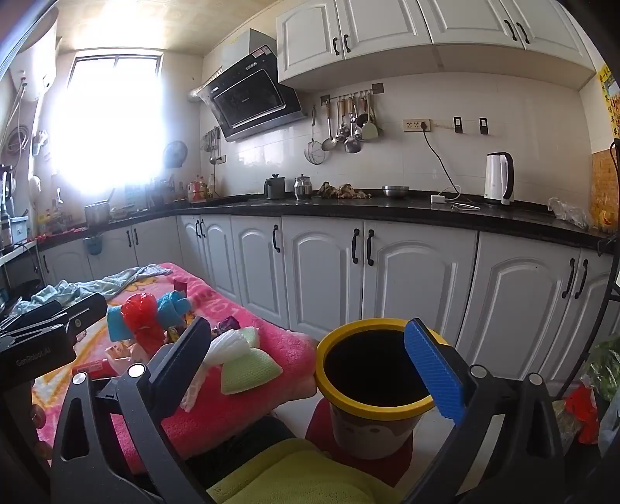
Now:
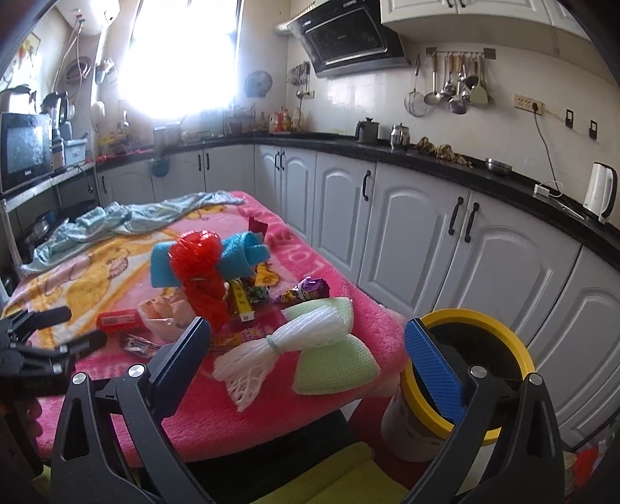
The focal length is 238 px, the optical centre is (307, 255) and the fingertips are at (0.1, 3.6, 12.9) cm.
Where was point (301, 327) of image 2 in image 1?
[215, 345]
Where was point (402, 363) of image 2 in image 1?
[309, 367]
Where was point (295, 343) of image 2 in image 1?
[216, 359]
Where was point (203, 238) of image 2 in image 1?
[143, 297]
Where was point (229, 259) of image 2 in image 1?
[163, 312]
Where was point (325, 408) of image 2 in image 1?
[250, 404]
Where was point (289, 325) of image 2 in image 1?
[209, 347]
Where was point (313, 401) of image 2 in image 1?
[239, 400]
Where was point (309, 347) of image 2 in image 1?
[227, 361]
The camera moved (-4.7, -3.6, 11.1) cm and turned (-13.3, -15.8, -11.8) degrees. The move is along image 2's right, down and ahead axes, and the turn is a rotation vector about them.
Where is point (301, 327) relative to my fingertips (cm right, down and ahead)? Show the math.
Same point in image 1: (215, 345)
Lens distortion: too large to triangulate
Depth by eye ≈ 21.3 cm
Right of the camera ≈ -0.6 cm
Down from the camera ≈ 6.7 cm
Offset = (right, down, depth) - fingertips = (-0.6, 6.7, 21.3) - (0.1, 3.6, 12.9) = (-0.7, 3.1, 8.4) cm
Would the fingertips close on that exact spot? no
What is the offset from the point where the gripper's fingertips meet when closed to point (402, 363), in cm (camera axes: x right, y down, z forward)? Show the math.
Same point in image 1: (309, 367)
Lens distortion: too large to triangulate
Depth by eye ≈ 26.7 cm
Right of the camera ≈ 12.1 cm
Down from the camera ≈ 14.0 cm
Offset = (right, down, depth) - fingertips = (12.1, 14.0, 26.7) - (0.1, 3.6, 12.9) = (12.0, 10.4, 13.8) cm
Would the fingertips close on that exact spot? no
